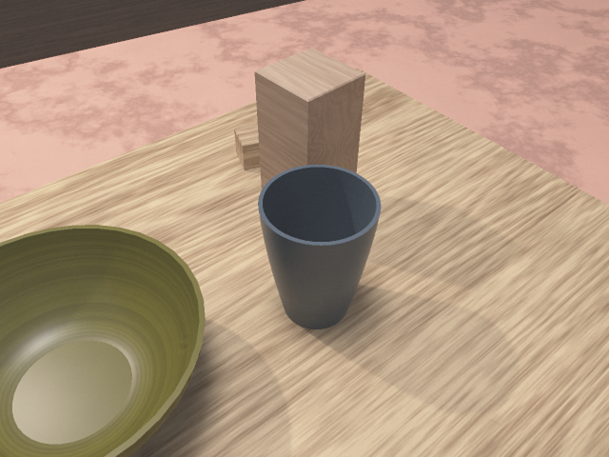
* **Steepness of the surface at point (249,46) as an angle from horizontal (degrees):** 0
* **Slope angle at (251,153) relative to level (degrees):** 90
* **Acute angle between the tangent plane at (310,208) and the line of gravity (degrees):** 7
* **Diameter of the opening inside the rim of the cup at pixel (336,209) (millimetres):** 61
